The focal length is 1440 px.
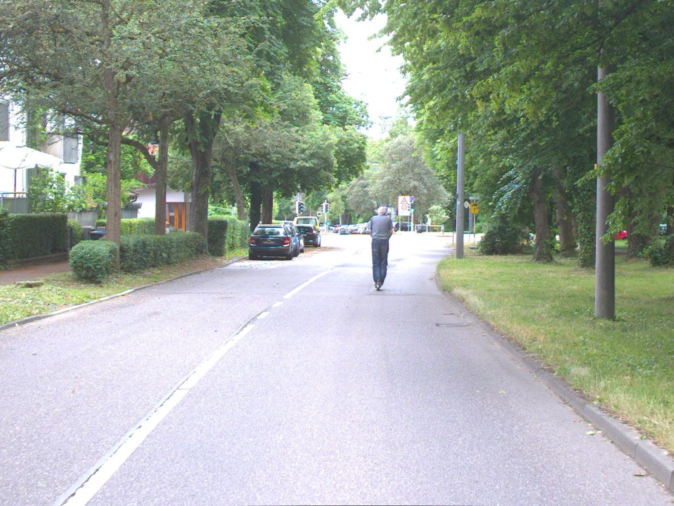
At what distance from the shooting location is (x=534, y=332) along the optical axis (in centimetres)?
1769

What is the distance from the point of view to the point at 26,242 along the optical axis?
39.5 metres

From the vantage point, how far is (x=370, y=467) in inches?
355

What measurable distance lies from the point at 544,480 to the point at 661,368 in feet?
17.6

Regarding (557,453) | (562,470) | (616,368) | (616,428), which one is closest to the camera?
(562,470)

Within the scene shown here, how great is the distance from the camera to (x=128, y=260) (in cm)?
3401

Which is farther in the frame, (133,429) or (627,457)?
(133,429)

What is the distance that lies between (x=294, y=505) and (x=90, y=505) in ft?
3.58

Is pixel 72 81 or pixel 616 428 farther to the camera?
pixel 72 81

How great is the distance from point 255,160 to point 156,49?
4384 centimetres

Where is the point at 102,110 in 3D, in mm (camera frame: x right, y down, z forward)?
(-6236, -3758, 38494)

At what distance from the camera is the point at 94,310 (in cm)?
2367

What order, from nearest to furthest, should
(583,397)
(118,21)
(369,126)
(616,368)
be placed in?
(583,397) < (616,368) < (118,21) < (369,126)

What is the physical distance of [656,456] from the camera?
890 cm

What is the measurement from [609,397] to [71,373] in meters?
5.46

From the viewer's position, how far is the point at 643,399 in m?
11.1

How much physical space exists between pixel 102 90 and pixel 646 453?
27018 mm

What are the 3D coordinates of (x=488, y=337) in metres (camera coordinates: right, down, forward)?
(2.02, 1.11, 19.19)

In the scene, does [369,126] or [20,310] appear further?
[369,126]

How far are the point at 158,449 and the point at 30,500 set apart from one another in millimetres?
1744

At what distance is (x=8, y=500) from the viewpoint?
7.89 m

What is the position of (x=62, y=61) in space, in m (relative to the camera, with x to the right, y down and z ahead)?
(-6.45, -4.46, 33.91)

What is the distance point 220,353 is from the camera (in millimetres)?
16439
